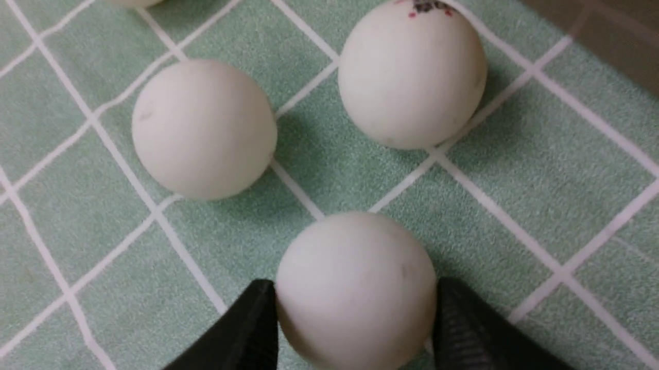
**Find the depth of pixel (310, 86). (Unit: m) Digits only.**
0.156

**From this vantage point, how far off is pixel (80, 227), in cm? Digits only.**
15.5

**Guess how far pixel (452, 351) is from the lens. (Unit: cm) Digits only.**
10.0

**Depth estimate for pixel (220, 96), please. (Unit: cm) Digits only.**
11.7

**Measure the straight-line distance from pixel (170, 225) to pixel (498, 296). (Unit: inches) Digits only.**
4.0

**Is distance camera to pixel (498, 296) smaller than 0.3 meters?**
Yes.

